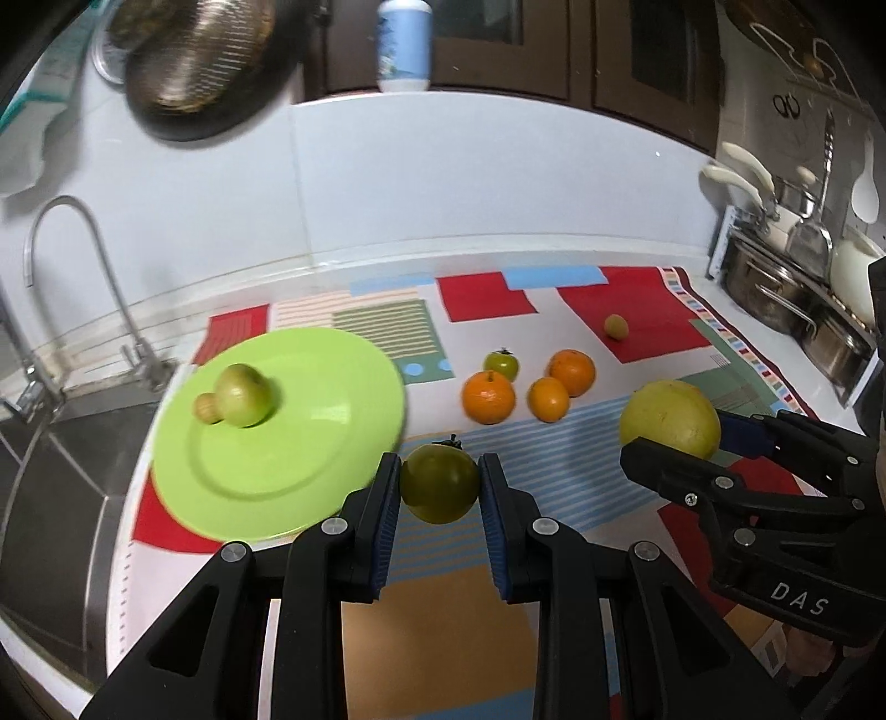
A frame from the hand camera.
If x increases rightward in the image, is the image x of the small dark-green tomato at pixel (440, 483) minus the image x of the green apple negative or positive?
positive
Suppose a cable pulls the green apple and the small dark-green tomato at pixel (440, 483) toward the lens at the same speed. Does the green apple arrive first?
no
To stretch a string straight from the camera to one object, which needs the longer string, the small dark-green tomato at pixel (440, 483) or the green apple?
the green apple
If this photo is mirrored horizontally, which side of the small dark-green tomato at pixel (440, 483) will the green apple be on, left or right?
right
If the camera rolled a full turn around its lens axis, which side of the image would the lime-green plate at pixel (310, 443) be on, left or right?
left
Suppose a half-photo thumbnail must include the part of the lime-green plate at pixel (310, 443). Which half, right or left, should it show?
left
